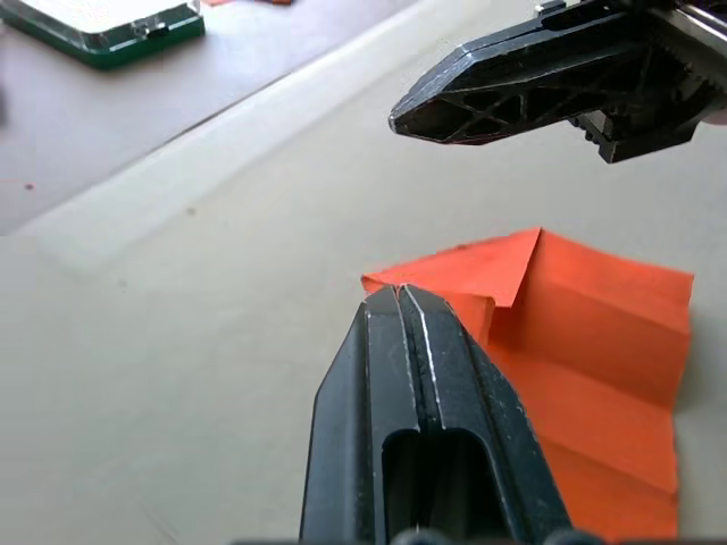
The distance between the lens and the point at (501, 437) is sixty-one millimetres.
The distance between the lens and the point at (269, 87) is three hundred twenty-one millimetres.
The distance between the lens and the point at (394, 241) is two hundred twenty-five millimetres.
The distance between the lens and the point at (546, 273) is two hundred millimetres.
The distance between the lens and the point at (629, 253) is two hundred twenty-six millimetres.
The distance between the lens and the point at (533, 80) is one hundred twenty-two millimetres.
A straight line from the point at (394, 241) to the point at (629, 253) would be one hundred twenty millimetres long.
